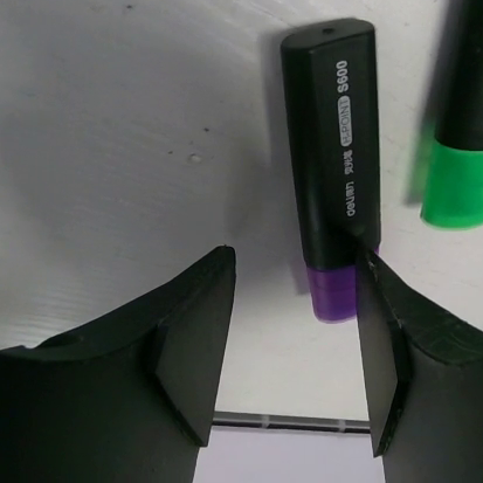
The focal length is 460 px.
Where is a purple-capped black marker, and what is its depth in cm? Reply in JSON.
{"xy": [326, 56], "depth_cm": 10.4}
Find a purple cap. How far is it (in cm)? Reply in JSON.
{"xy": [332, 287], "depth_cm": 15.1}
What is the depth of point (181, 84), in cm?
11.4
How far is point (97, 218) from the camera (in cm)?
13.5
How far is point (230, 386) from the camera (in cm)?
21.5
